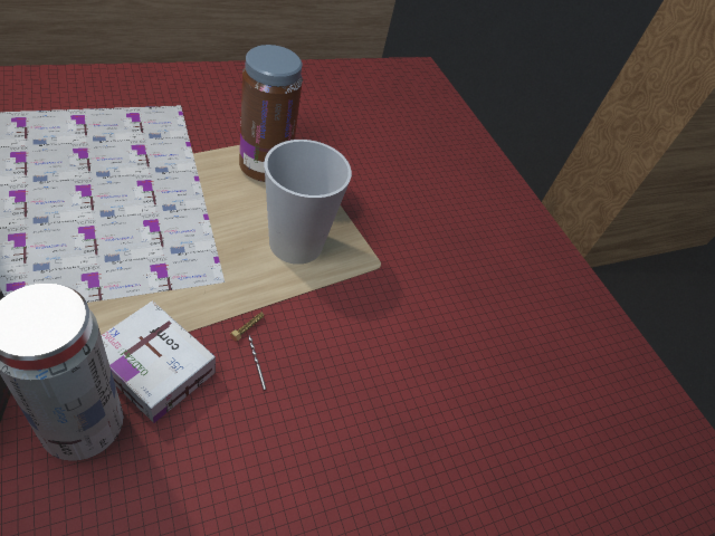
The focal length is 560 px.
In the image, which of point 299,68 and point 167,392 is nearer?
point 167,392

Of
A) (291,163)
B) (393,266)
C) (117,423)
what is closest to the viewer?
(117,423)

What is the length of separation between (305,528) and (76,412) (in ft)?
0.62

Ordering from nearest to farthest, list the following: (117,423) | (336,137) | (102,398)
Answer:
1. (102,398)
2. (117,423)
3. (336,137)

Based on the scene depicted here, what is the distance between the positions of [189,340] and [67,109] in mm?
386

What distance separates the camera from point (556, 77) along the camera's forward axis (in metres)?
2.42

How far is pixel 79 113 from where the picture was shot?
2.241 ft

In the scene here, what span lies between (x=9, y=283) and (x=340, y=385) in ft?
1.05

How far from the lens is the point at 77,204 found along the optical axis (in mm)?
591

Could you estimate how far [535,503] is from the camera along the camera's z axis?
48.0cm

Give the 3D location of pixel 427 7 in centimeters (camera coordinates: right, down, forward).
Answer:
(32.7, -122.3, 262.2)

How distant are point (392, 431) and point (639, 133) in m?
1.20

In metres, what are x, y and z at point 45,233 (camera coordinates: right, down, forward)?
(-0.312, -0.034, 0.559)

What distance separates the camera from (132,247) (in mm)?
569

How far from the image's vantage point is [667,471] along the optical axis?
1.719 ft

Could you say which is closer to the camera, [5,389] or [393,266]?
[5,389]

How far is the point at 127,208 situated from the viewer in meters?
0.60

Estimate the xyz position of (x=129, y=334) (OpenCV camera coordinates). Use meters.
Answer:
(-0.194, 0.056, 0.475)

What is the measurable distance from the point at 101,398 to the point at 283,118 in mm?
341

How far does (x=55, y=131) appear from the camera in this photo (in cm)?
65.5

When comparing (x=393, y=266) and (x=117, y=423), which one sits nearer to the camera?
(x=117, y=423)

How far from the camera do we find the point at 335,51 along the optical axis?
3.561ft

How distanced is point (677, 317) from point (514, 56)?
4.577 feet
